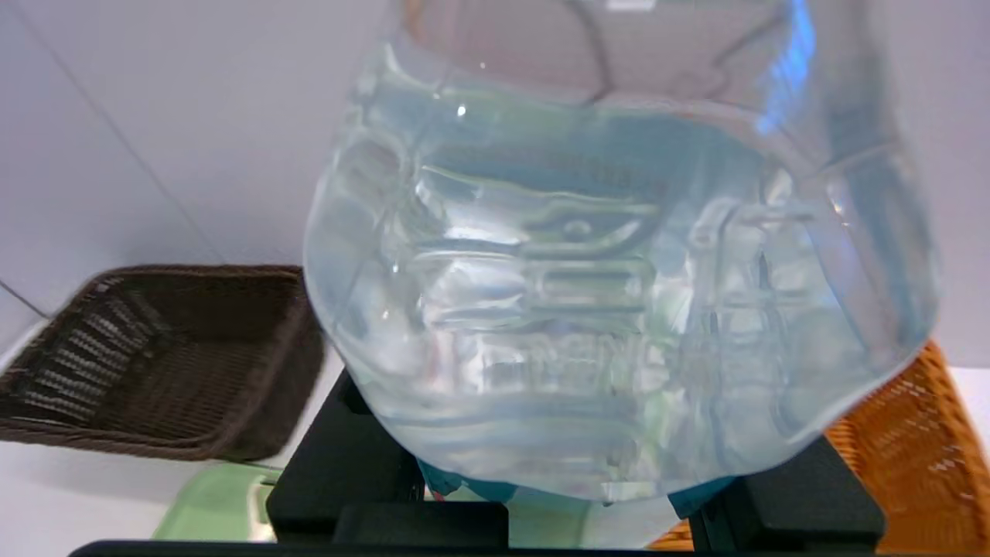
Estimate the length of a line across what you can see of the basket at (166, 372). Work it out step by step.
True span ≈ 30.4 cm
Edge pixels: (12, 363), (321, 363)
Span in pixels = 321 − 12 = 309 px
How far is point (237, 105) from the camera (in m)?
0.391
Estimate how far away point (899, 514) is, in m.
0.322
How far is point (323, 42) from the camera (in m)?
0.343
